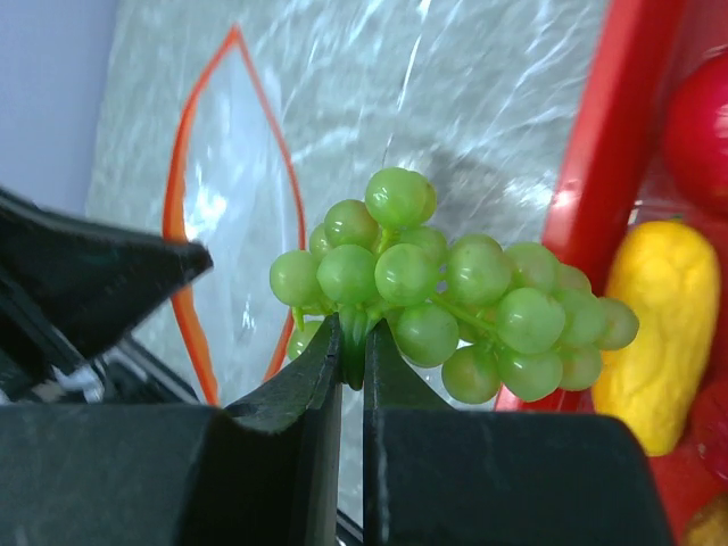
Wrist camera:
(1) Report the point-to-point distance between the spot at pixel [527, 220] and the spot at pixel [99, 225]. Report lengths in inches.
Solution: 9.8 inches
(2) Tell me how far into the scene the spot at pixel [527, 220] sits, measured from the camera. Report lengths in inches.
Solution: 11.7 inches
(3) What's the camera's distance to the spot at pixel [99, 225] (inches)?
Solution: 8.3 inches
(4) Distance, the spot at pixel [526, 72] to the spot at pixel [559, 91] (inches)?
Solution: 1.1 inches
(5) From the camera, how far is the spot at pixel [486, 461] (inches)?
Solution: 1.2 inches
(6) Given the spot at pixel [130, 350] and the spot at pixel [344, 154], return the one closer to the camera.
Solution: the spot at pixel [344, 154]
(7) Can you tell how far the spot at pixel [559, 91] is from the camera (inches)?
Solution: 11.2 inches
